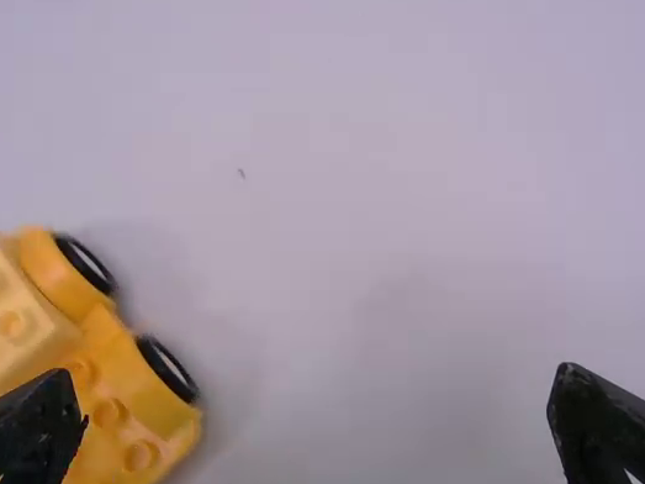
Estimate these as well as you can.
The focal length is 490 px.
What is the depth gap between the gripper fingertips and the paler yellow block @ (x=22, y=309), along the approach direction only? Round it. Something like 4 centimeters.
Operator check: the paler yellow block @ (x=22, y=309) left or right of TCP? It's left for the paler yellow block @ (x=22, y=309).
